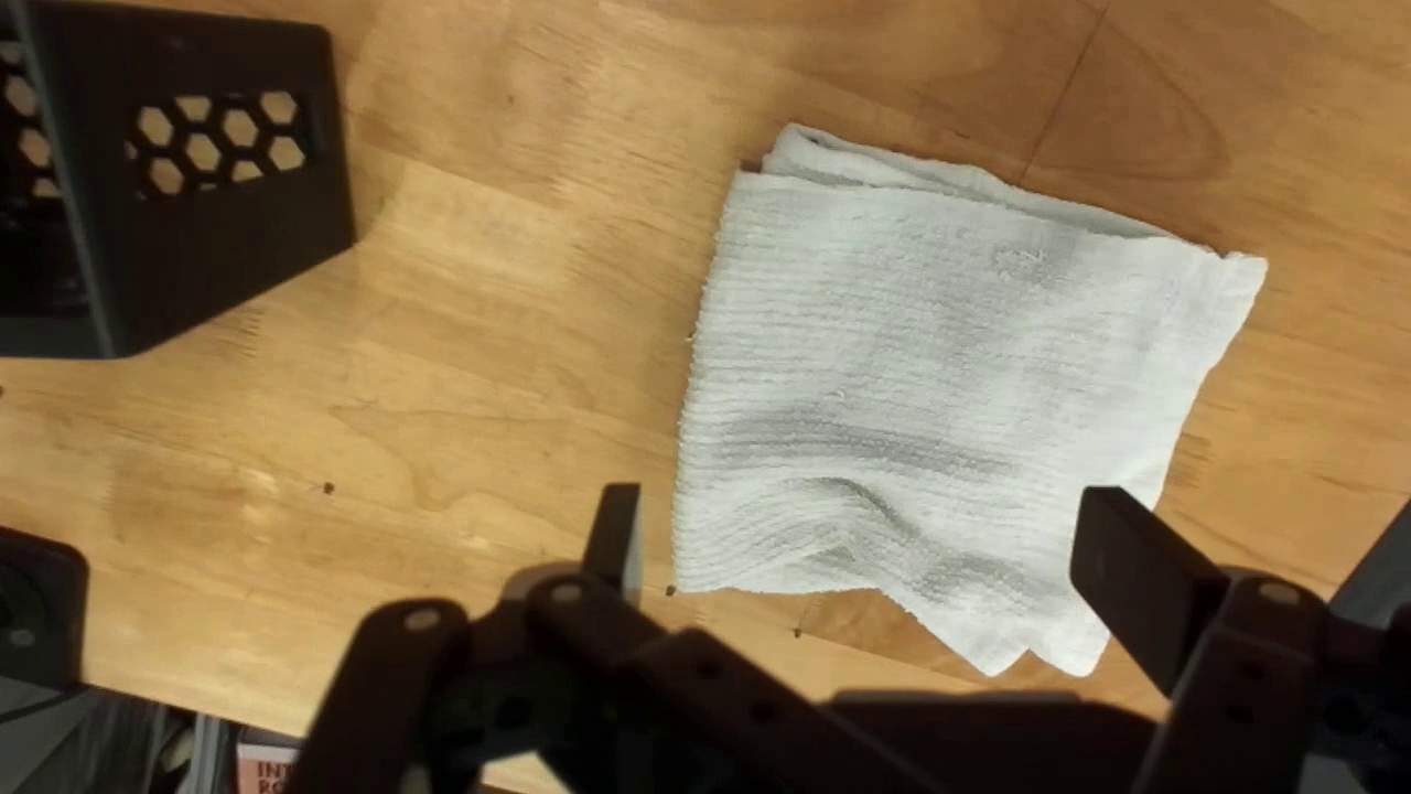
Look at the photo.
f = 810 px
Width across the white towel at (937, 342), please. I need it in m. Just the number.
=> 0.213
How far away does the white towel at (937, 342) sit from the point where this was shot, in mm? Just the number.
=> 333
